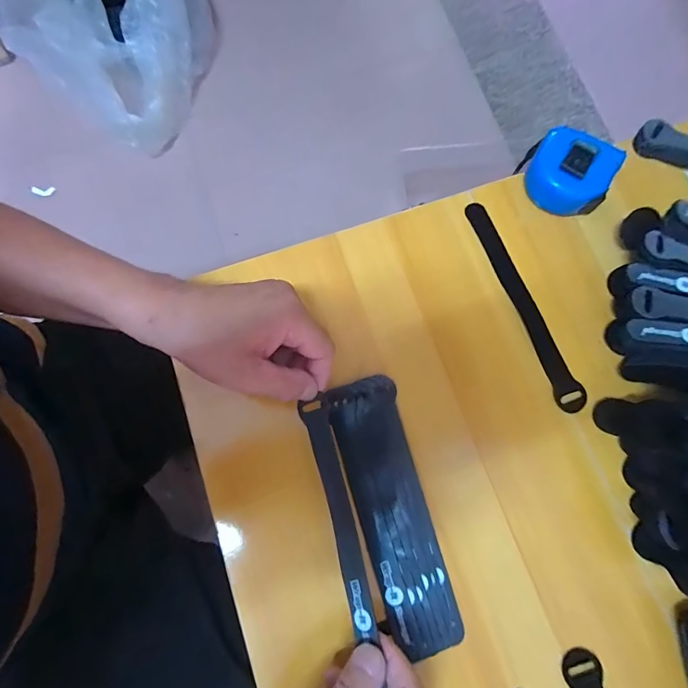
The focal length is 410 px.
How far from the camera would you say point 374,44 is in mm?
1104

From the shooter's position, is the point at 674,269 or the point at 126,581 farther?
the point at 126,581

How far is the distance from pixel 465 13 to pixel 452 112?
0.821 ft

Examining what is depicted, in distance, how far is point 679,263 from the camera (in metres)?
0.329

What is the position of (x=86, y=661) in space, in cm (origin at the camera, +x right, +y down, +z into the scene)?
(-23.5, 29.0, 37.7)

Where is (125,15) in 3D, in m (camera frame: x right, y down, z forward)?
(-0.477, -0.715, 0.900)

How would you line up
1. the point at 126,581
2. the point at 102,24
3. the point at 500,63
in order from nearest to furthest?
the point at 126,581
the point at 102,24
the point at 500,63

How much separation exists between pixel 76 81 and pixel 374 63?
71.5 centimetres

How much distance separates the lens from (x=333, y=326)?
35.4 cm

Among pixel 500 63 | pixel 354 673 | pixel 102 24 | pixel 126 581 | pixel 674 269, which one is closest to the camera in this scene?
pixel 354 673

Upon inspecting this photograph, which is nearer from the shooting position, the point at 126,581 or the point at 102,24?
the point at 126,581

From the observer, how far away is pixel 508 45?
1.024 meters

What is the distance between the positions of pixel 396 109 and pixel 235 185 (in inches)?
18.57

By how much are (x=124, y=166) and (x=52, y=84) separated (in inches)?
8.33

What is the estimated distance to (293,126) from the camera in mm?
1117

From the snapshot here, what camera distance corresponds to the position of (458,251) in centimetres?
35.9

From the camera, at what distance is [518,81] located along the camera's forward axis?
1016 millimetres

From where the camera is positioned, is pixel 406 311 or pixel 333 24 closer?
pixel 406 311

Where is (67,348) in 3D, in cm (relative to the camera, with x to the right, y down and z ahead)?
(-29.6, 0.5, 44.3)

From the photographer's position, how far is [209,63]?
39.80 inches

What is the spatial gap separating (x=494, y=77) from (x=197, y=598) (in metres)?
1.208

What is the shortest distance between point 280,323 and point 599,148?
1.022 ft

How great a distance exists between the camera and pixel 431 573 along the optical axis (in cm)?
30.9
